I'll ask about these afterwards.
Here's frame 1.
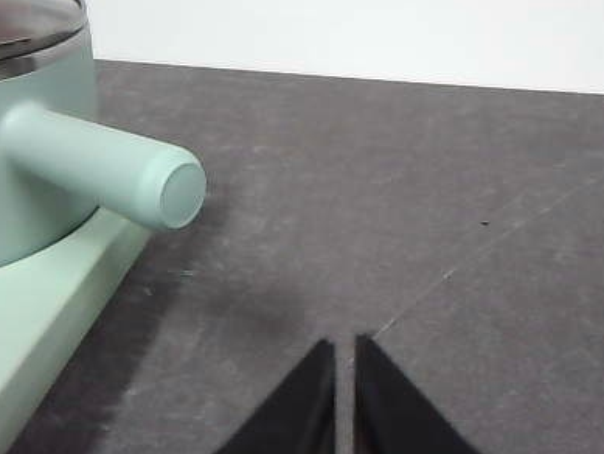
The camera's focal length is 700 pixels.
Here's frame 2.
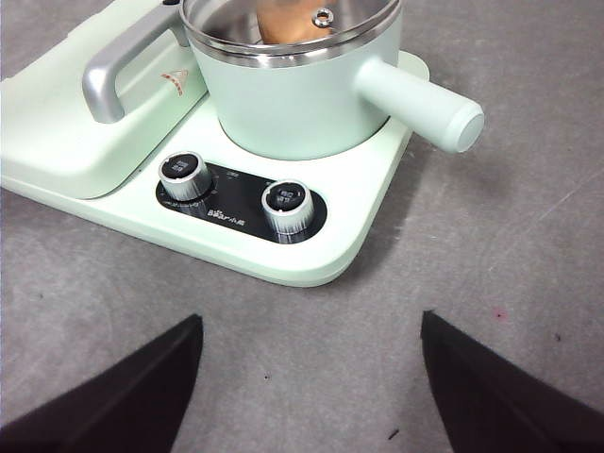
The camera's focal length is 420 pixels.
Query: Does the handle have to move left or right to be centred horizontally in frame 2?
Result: left
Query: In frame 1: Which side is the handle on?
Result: left
